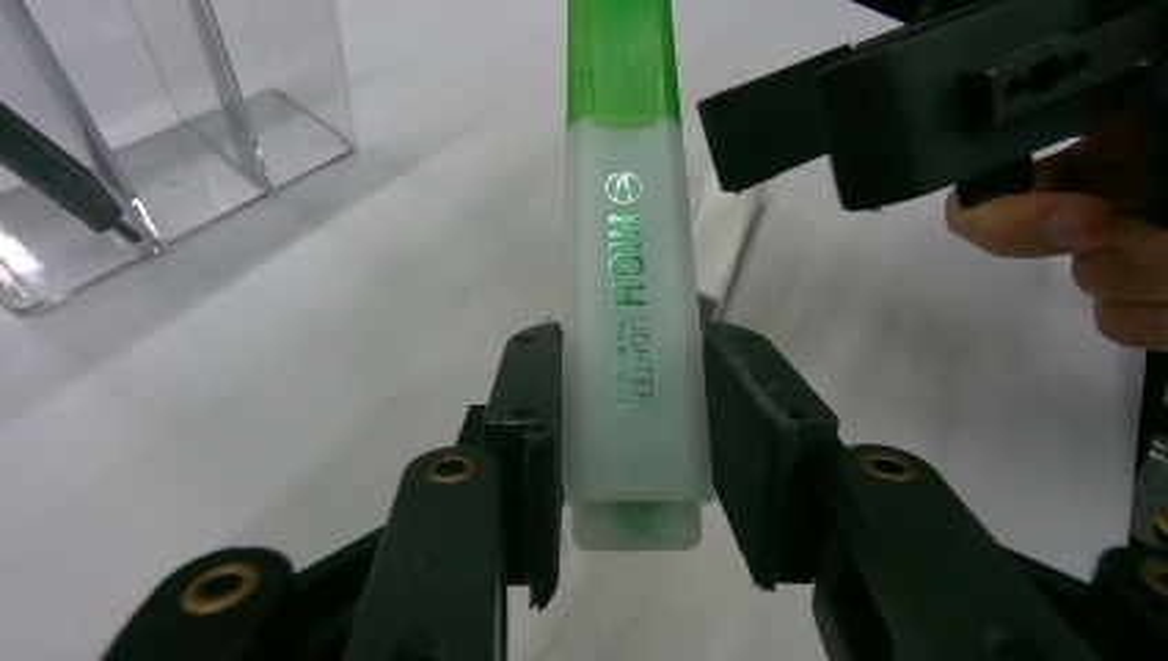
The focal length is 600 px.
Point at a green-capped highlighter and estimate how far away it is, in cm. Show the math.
Pixel: (634, 276)
Endpoints: (568, 275), (695, 275)
Apparent size = 695 − 568 = 127 px
True size ≈ 1.9 cm
Distance from the camera = focal length × true size ÷ apparent size = 600 × 1.9 ÷ 127 = 9.0 cm
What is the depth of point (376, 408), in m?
0.179
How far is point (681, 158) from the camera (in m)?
0.099
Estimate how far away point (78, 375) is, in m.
0.171
